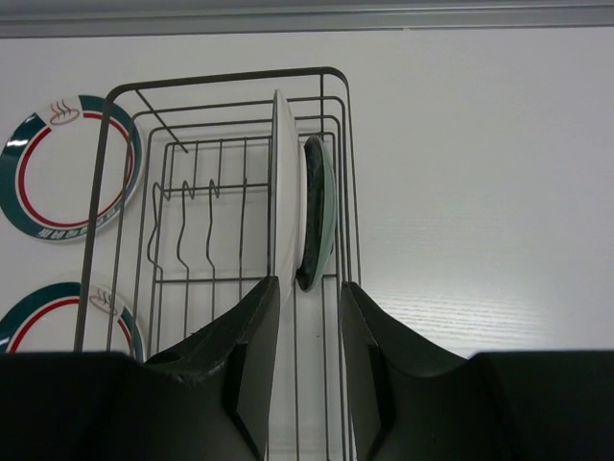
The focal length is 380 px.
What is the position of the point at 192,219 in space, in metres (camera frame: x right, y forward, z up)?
(-0.149, 0.462, 0.019)

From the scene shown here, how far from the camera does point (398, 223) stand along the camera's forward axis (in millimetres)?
435

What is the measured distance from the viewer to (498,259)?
41.4cm

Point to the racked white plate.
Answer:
(281, 192)

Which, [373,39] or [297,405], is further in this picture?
[373,39]

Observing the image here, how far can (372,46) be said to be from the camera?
1.634 feet

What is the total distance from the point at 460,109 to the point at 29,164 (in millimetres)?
565

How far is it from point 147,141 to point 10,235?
21.4 centimetres

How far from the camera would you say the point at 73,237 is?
45.4 cm

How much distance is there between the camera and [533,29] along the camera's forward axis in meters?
0.48

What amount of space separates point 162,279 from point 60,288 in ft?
0.41

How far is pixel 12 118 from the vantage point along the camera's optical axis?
52.3cm

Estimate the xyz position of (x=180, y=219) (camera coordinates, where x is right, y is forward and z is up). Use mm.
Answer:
(-164, 464, 19)

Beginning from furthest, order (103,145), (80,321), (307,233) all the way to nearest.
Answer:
(103,145), (80,321), (307,233)

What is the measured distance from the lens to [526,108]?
0.46 meters

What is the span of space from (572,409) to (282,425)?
41.2cm

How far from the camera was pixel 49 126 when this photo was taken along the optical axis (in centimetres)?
50.7
